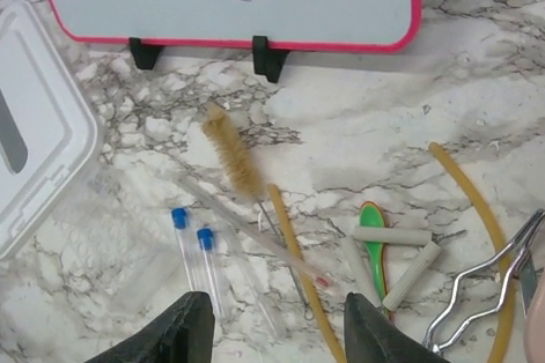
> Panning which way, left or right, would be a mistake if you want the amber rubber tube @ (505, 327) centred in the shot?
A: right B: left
B
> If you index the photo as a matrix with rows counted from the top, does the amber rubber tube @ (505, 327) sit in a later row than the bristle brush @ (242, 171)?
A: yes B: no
A
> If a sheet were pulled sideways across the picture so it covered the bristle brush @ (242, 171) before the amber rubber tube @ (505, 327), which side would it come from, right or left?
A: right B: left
B
